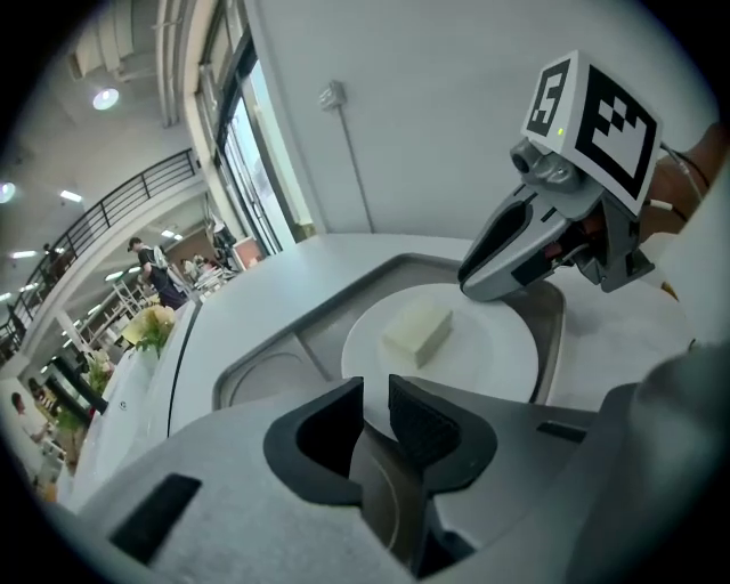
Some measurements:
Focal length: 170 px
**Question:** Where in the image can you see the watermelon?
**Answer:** I can't see the watermelon here.

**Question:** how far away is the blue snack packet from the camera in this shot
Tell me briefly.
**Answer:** I can't tell, because I don't see any blue snack packet.

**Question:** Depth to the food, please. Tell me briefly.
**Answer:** Looking through the camera, the food is about 131 millimetres away.

